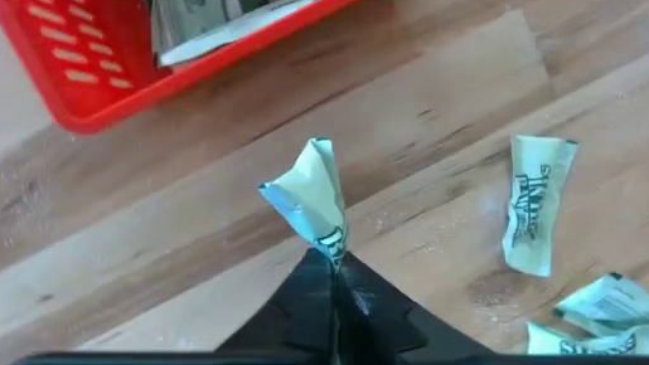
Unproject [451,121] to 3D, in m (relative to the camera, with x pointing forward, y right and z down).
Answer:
(0.184, 0.055, -0.026)

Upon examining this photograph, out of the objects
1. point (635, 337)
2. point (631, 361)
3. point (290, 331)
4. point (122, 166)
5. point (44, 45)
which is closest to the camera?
point (631, 361)

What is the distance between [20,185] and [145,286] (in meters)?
0.07

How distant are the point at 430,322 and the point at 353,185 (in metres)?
0.11

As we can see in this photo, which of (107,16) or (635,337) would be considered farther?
(635,337)

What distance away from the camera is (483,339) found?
192 millimetres

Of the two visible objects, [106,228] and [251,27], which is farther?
[106,228]

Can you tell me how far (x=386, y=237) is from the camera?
18.3 centimetres

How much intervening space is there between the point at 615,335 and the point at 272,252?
6.28 inches

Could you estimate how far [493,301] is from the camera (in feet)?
0.63

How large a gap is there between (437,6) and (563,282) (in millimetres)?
138

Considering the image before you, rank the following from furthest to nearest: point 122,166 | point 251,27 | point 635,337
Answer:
point 635,337
point 122,166
point 251,27

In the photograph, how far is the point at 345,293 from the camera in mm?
84

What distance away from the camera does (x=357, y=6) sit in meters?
0.17

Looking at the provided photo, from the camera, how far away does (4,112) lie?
0.16m

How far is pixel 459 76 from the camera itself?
0.18 metres

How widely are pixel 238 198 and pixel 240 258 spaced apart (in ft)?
0.09

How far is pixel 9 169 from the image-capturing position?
6.27 inches

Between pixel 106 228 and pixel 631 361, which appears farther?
pixel 106 228

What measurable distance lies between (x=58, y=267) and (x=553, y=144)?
222mm

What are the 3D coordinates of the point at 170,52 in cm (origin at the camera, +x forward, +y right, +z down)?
(14.2, -5.4, -4.6)

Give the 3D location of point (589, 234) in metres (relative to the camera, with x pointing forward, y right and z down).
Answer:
(0.196, 0.122, 0.025)

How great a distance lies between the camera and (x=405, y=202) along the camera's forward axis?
0.600 ft
